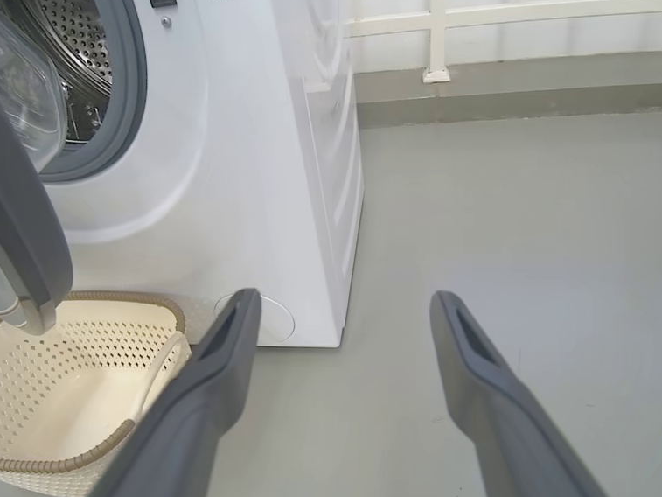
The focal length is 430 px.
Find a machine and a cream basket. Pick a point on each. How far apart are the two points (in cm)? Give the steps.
Machine: at (263, 164), depth ~ 40.0 cm
Cream basket: at (35, 391), depth ~ 56.8 cm
Difference across the image ~ 43.4 cm
Depth difference = 56.8 - 40.0 = 16.8 cm
Total distance = sqrt(difference across the image**2 + depth difference**2) = sqrt(43.4**2 + 16.8**2) = 46.5 cm
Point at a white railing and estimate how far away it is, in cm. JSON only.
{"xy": [560, 6], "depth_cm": 98.9}
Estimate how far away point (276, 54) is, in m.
0.336
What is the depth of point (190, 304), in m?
0.545
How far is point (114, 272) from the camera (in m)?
0.525
